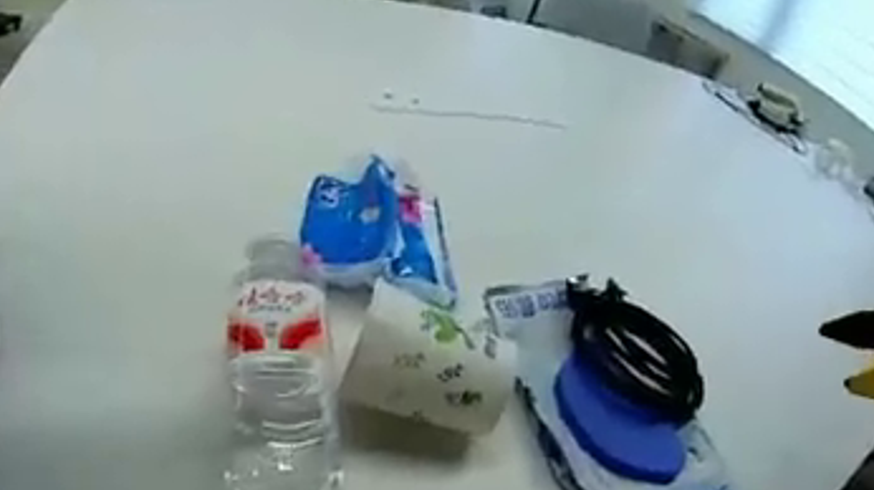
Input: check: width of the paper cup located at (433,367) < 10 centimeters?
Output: Yep
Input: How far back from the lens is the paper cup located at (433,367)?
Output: Approximately 24.6 centimeters
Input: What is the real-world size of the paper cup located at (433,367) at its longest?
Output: Approximately 7.7 centimeters
